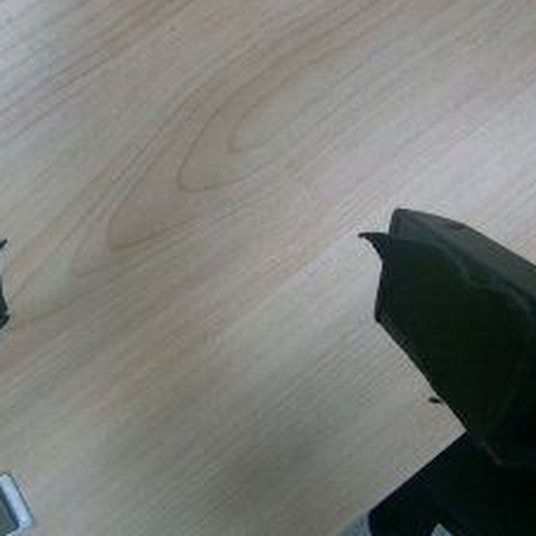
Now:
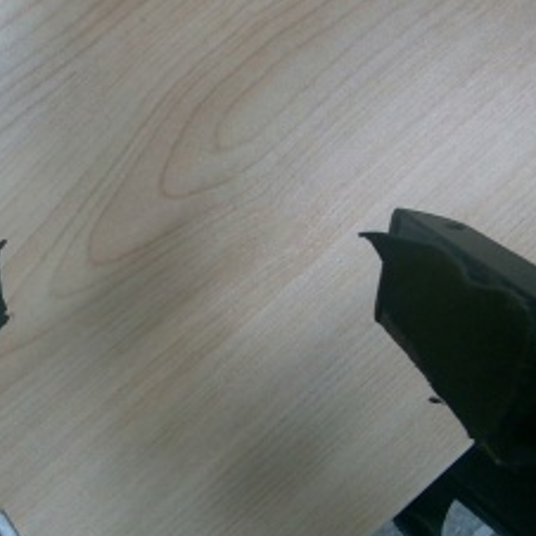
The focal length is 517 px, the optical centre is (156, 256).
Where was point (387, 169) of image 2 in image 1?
[386, 180]
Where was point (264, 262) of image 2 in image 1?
[268, 256]
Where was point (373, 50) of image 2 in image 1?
[379, 71]
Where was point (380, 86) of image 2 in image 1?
[384, 104]
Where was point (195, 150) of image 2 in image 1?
[212, 149]
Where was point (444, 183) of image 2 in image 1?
[437, 196]
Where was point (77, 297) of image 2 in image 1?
[94, 276]
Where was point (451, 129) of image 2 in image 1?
[446, 147]
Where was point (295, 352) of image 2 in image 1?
[292, 342]
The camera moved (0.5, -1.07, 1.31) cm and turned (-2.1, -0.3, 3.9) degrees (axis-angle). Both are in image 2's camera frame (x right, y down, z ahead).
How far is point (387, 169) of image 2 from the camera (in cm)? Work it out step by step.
In image 1: (386, 180)
Lens distortion: small
With the camera's turn undone = (386, 180) rotated by (2.1, 0.3, -3.9) degrees = (384, 145)
Parallax in y = 145 - 169 = -24 px
Pixels from centre = 145 - 256 = -111 px
Depth = (focal length · move down - pixels from centre · move ahead) / parallax = (517 · (-1.07) - (-111) · 1.31) / (-24) = (-553.19 - (-145.41)) / (-24) = -407.78 / (-24) = 17.0 cm
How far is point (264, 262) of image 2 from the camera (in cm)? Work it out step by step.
In image 1: (268, 256)
Lens distortion: small
With the camera's turn undone = (268, 256) rotated by (2.1, 0.3, -3.9) degrees = (270, 229)
Parallax in y = 229 - 262 = -33 px
Pixels from centre = 229 - 256 = -27 px
Depth = (focal length · move down - pixels from centre · move ahead) / parallax = (517 · (-1.07) - (-27) · 1.31) / (-33) = (-553.19 - (-35.37)) / (-33) = -517.82 / (-33) = 15.7 cm
